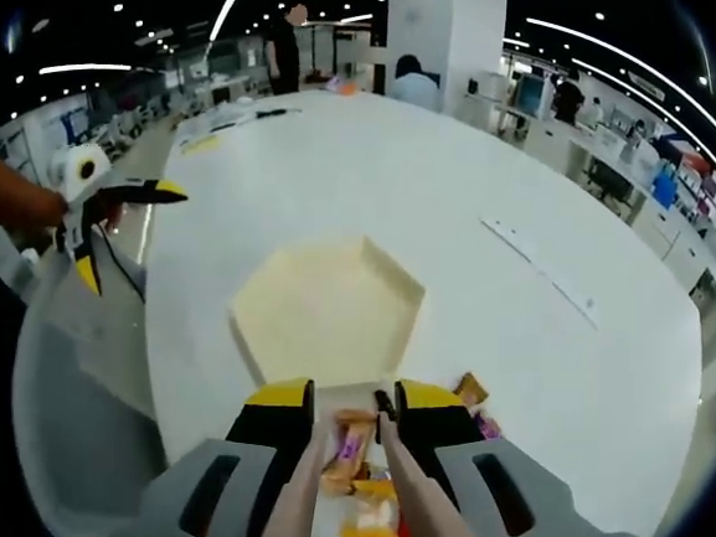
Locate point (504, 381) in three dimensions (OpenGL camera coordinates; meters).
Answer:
(0.166, -0.128, -0.246)

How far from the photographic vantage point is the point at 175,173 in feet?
2.029

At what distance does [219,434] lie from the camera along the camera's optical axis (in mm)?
200

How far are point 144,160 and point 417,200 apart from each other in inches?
189.29

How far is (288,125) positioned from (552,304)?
0.977 m

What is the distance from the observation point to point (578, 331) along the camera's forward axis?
0.924ft

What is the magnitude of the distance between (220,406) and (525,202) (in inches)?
27.01

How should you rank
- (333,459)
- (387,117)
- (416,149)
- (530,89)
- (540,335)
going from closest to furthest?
(333,459)
(540,335)
(416,149)
(387,117)
(530,89)

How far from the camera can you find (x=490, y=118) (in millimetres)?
2279

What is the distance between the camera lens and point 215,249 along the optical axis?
15.17 inches

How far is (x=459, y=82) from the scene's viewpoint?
7.120 ft

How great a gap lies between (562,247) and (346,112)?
3.223 feet

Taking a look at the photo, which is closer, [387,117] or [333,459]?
[333,459]

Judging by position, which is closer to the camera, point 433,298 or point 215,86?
point 433,298

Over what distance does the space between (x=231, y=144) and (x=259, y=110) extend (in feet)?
1.710

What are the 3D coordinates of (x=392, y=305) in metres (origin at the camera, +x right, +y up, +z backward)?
(0.042, -0.045, -0.312)

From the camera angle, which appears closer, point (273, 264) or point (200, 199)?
point (273, 264)

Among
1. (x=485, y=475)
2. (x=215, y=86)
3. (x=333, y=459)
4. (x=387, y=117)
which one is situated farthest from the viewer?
(x=215, y=86)

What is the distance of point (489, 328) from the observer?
29.6cm

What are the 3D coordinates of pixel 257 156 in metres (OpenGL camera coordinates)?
(-0.280, 0.311, -0.650)

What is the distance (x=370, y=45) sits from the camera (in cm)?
273.3

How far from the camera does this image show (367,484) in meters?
0.165

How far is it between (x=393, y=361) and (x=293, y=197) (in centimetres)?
36.8
